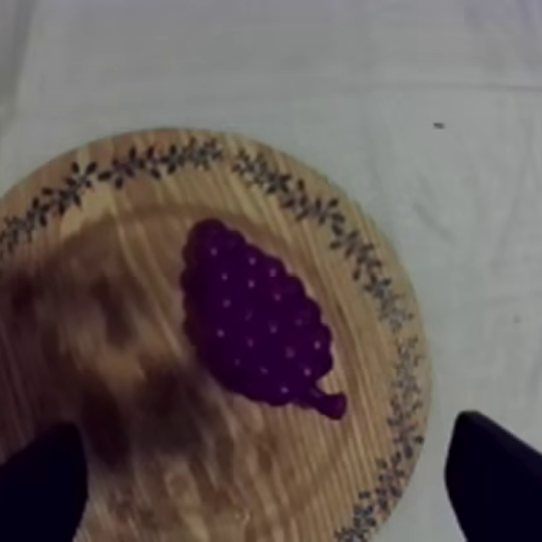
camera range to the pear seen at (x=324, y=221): Pear not found
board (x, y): (x=46, y=346)
